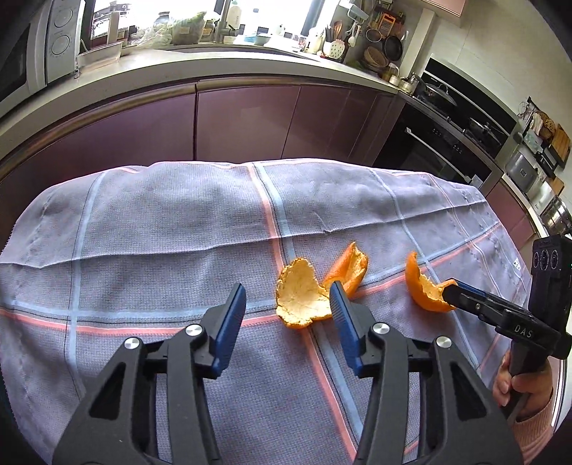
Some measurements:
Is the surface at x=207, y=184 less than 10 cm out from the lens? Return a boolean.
False
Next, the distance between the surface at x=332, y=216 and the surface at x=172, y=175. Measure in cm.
15.4 cm.
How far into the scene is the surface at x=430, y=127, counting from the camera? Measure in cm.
111.8 cm.
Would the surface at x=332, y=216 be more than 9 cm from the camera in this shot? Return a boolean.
True
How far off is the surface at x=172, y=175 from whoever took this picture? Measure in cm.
17.6 cm.
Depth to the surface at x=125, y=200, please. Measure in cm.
14.3 cm.
